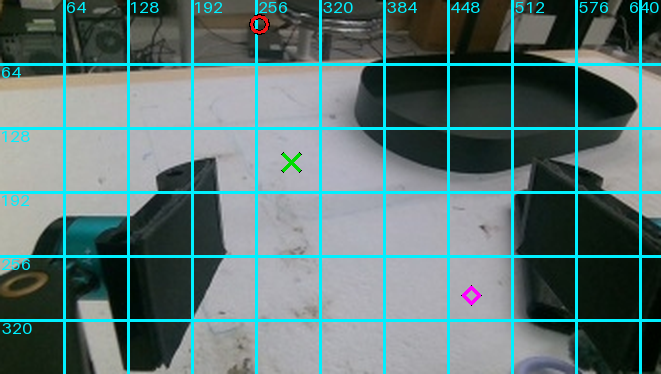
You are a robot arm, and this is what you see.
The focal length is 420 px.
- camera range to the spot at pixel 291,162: 29.1 cm
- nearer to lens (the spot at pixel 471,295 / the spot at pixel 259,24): the spot at pixel 471,295
